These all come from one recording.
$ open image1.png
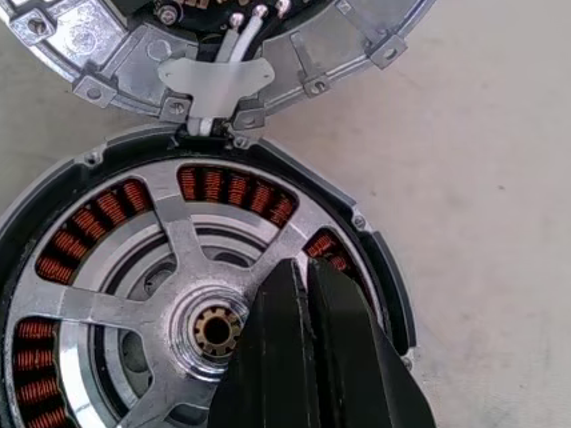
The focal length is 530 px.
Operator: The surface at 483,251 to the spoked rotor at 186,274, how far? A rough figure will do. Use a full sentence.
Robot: Going straight from the surface at 483,251 to the spoked rotor at 186,274 covers 4in.
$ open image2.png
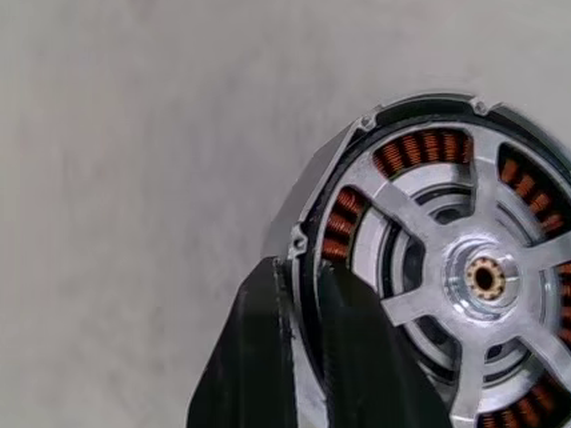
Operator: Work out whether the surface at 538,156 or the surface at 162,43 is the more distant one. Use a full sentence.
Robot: From the camera's viewpoint, the farther of the surface at 538,156 and the surface at 162,43 is the surface at 162,43.
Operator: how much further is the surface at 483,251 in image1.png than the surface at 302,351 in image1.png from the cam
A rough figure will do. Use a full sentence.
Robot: The surface at 483,251 in image1.png is farther from the camera than the surface at 302,351 in image1.png by 3in.
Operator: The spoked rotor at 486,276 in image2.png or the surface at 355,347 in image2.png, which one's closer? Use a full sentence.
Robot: Comparing the surface at 355,347 in image2.png and the spoked rotor at 486,276 in image2.png, the smaller distance from the camera belongs to the surface at 355,347 in image2.png.
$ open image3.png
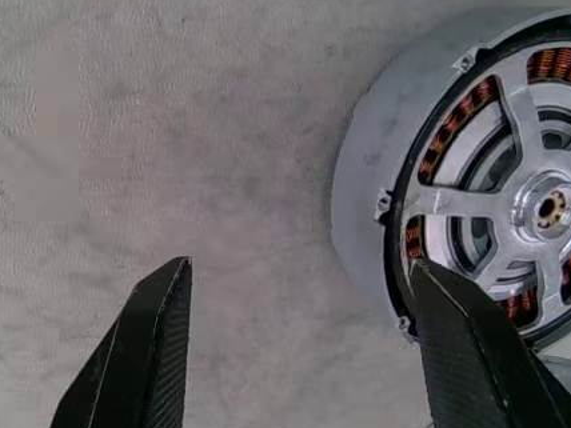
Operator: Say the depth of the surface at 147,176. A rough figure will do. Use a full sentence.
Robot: From the viewpoint of this photo, the surface at 147,176 is 5in away.
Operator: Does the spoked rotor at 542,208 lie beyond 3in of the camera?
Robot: yes
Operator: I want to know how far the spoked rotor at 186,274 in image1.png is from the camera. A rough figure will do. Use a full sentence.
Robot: The spoked rotor at 186,274 in image1.png has a depth from the camera of 4in.
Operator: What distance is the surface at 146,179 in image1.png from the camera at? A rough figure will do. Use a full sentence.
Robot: The camera is separated from the surface at 146,179 in image1.png by 4in.
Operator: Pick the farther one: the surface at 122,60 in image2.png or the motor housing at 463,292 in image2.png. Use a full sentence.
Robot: Of the surface at 122,60 in image2.png and the motor housing at 463,292 in image2.png, the more remote from the camera is the surface at 122,60 in image2.png.
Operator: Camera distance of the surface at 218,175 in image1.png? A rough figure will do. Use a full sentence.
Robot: Along the camera's viewing axis, the surface at 218,175 in image1.png is 4in out.
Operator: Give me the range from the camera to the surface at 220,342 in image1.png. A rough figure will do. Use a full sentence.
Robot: The surface at 220,342 in image1.png sits 4in from the camera.
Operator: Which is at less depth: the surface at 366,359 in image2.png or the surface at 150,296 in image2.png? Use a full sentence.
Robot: Of the surface at 366,359 in image2.png and the surface at 150,296 in image2.png, the camera is closer to the surface at 366,359 in image2.png.
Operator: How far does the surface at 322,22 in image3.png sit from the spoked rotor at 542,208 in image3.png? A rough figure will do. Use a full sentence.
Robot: The surface at 322,22 in image3.png lies at a distance from the spoked rotor at 542,208 in image3.png of about 3in.
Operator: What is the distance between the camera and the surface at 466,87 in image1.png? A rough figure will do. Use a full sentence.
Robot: The scene depth at the surface at 466,87 in image1.png is 7in.
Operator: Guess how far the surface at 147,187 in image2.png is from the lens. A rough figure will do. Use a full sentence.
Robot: The distance between the lens and the surface at 147,187 in image2.png is 7in.
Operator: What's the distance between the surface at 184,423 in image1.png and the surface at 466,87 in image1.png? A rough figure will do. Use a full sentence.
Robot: The estimated distance from the surface at 466,87 in image1.png to the surface at 184,423 in image1.png is 5in.
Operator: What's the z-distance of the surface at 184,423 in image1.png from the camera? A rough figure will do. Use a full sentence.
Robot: The scene depth at the surface at 184,423 in image1.png is 4in.
